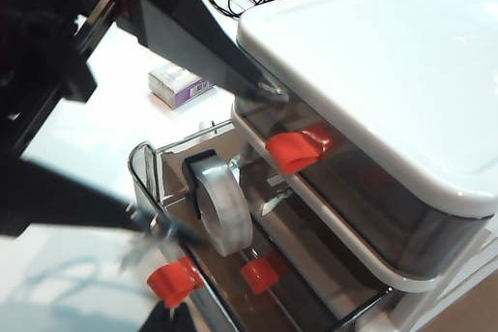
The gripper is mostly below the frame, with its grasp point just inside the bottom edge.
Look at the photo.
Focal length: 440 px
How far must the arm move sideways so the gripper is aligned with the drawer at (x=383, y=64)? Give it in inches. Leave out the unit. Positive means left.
-2.9
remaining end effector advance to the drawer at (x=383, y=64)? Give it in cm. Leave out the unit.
10.5
